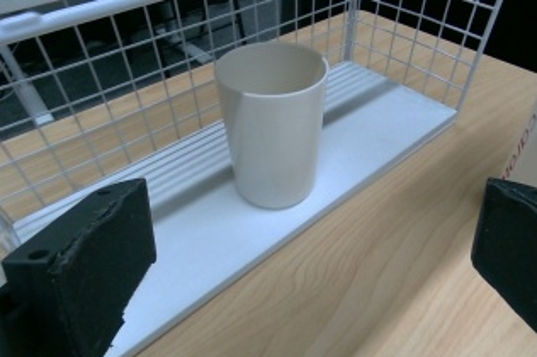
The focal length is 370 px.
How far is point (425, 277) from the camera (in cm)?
26.6
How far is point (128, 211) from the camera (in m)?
0.086
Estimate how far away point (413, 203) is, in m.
0.316
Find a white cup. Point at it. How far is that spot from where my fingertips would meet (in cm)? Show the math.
Where the fingertips would meet: at (320, 210), depth ≈ 11.2 cm
White cup: at (271, 73), depth ≈ 26.8 cm
Forward = object depth − fingertip depth = 26.8 − 11.2 = 15.6 cm
Right of the fingertips ≈ -2.2 cm
Down from the fingertips ≈ -9.7 cm
Straight-line distance = √(forward² + right² + down²) = √(15.6² + (-2.2)² + (-9.7)²) = 18.5 cm
